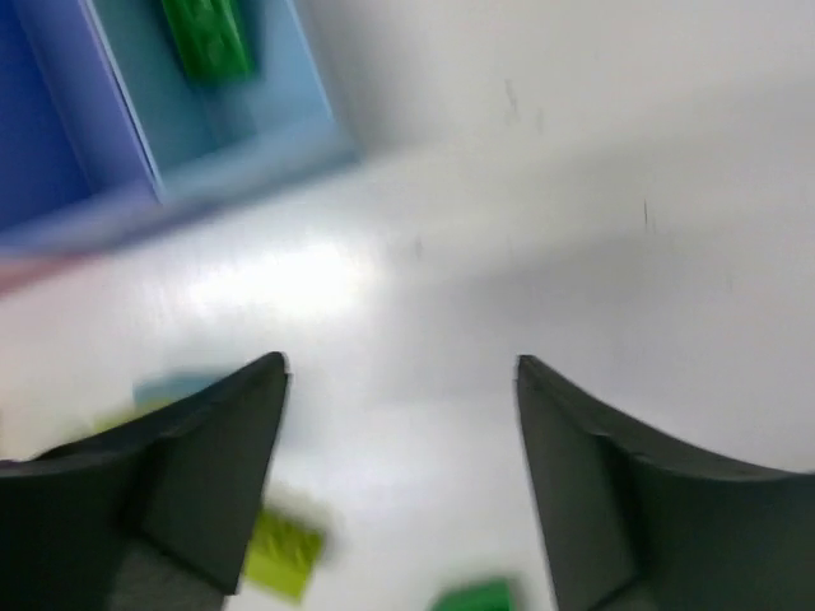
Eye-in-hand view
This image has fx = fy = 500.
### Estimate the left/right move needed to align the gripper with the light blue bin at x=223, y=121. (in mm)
About 95 mm left, I think.

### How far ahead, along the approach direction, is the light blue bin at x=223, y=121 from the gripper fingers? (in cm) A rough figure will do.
Close to 15 cm.

